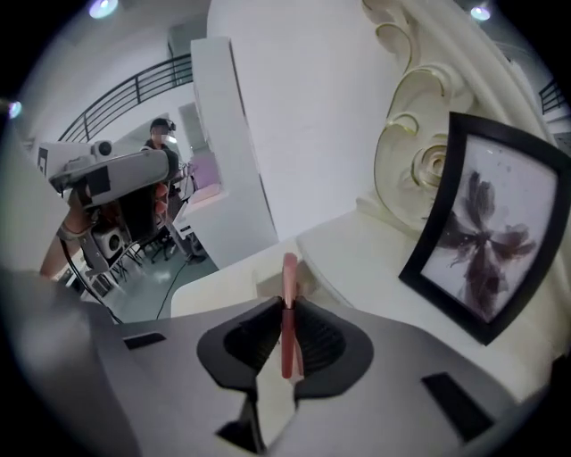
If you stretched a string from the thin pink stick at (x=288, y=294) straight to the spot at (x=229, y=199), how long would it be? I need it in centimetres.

About 99 centimetres.

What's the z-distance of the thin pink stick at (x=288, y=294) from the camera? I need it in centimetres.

10 centimetres.

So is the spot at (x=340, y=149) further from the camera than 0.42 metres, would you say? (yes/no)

No

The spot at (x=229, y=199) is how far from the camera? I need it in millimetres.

Roughly 946 millimetres.

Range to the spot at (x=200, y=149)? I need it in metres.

2.30 metres or so.

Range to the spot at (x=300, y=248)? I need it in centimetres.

About 18 centimetres from the camera.

